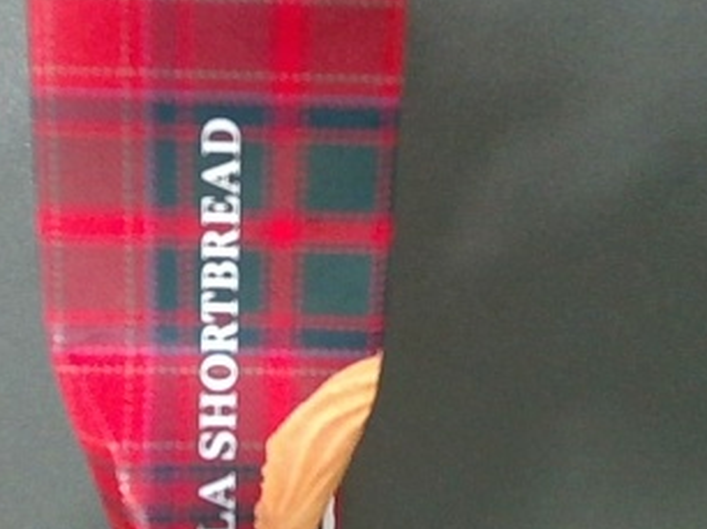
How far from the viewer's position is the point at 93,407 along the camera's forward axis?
0.109 meters

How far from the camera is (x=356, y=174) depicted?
0.347ft

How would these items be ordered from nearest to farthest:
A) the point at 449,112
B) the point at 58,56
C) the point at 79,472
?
1. the point at 58,56
2. the point at 449,112
3. the point at 79,472

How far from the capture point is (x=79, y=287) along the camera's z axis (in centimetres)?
10.5

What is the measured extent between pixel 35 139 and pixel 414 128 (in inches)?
4.25

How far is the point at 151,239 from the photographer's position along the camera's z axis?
4.12 inches

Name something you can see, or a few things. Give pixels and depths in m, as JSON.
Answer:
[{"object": "box", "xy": [218, 255], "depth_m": 0.106}]

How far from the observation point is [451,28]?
0.626 ft

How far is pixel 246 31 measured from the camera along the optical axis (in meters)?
0.099

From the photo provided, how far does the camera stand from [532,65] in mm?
194

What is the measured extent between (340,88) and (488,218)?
0.106 meters

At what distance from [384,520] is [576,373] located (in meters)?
0.059

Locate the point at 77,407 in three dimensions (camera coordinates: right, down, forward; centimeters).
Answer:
(-3.4, 1.8, 11.0)

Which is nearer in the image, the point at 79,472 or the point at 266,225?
the point at 266,225

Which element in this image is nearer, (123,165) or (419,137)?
(123,165)

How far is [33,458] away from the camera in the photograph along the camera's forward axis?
0.215 metres

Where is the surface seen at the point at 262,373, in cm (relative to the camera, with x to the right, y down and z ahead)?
(-1.1, 1.3, 11.0)

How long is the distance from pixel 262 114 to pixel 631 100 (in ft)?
0.393
